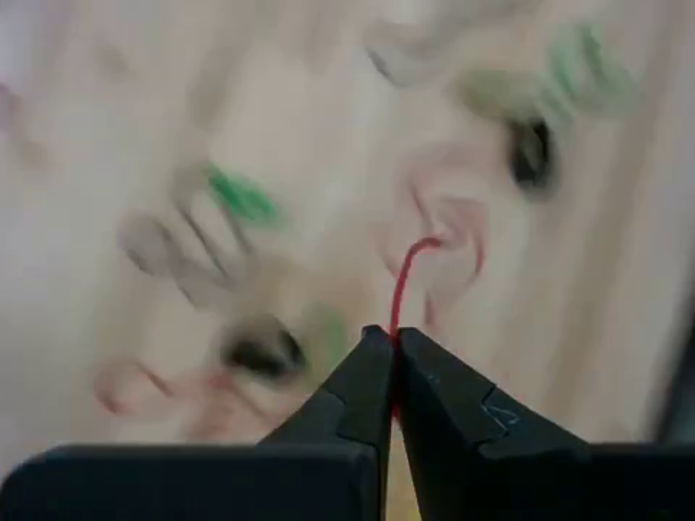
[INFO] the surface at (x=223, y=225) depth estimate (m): 0.313
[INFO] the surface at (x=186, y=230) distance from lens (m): 0.310
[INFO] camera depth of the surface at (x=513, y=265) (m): 0.336
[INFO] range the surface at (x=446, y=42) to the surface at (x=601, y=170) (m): 0.147
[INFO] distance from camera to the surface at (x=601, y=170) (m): 0.343
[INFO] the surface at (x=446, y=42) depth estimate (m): 0.330
